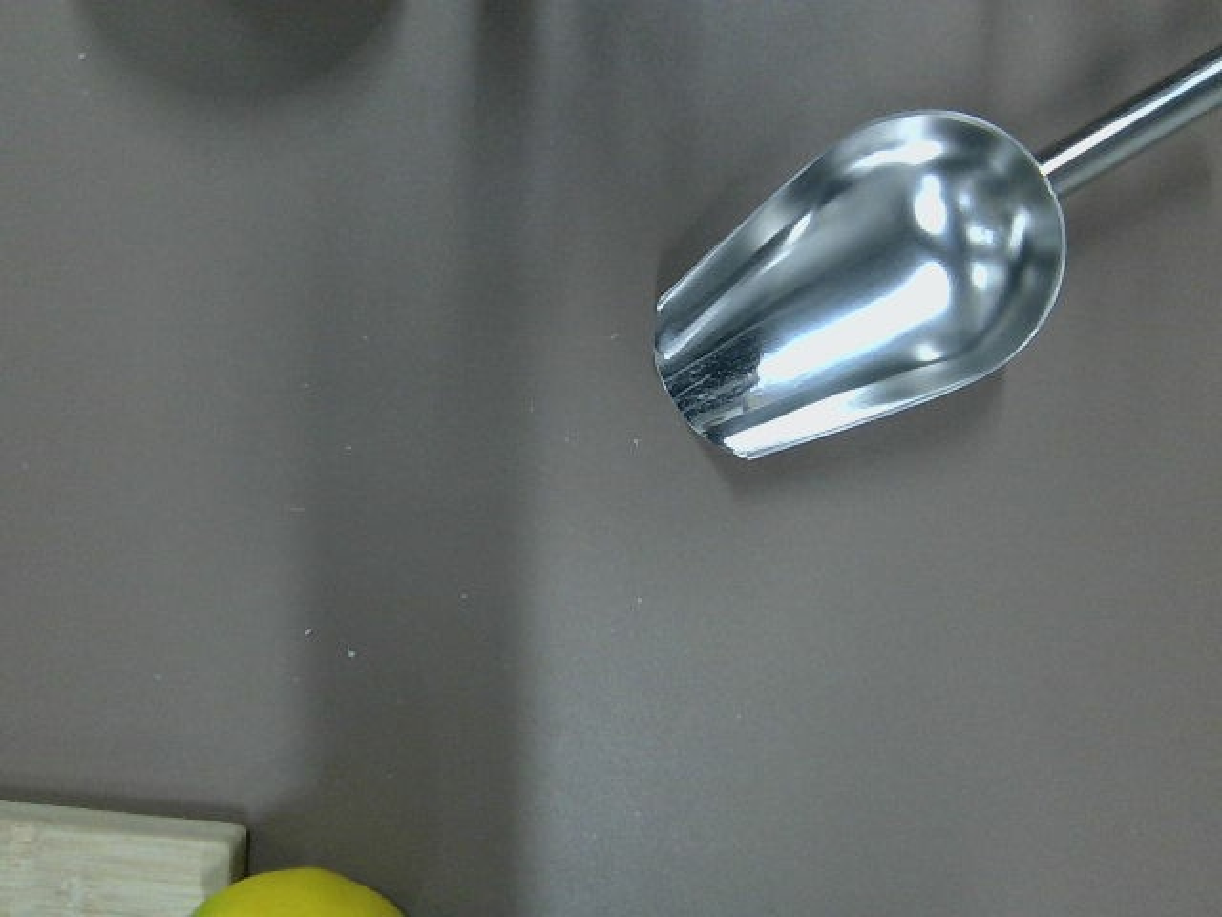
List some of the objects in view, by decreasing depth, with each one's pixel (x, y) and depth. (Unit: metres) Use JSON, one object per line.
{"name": "light wooden block", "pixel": [54, 860], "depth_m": 0.346}
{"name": "metal scoop", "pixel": [904, 266], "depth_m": 0.329}

